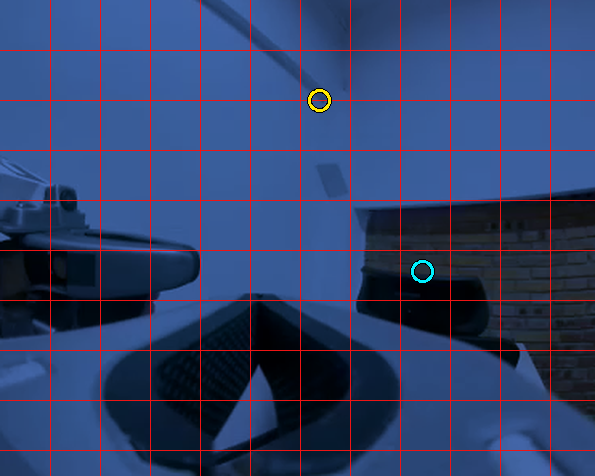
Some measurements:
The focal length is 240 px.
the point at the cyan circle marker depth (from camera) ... 1451 mm.
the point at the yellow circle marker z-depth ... 1570 mm.
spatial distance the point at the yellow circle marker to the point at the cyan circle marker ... 1336 mm.
